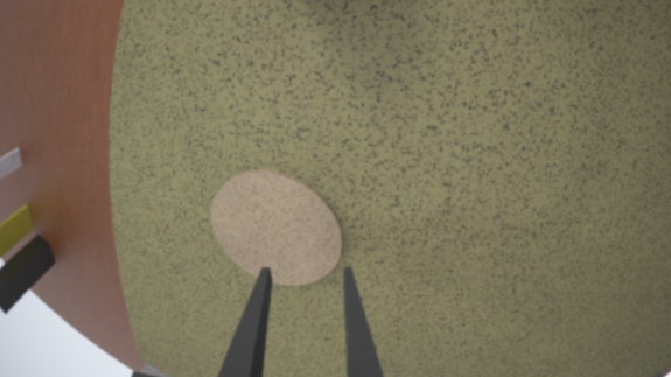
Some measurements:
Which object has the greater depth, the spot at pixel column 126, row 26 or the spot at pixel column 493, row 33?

The spot at pixel column 126, row 26.

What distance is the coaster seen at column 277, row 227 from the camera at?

19.8 cm.

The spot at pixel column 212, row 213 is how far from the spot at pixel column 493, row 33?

20.1 cm.

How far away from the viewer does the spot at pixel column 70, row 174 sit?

153.3 cm.

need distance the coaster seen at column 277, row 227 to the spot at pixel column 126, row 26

16.9 cm.

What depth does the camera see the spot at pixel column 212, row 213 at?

20.3 cm.

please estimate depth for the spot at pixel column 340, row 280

21.7 cm.

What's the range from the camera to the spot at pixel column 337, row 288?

22.2 cm.

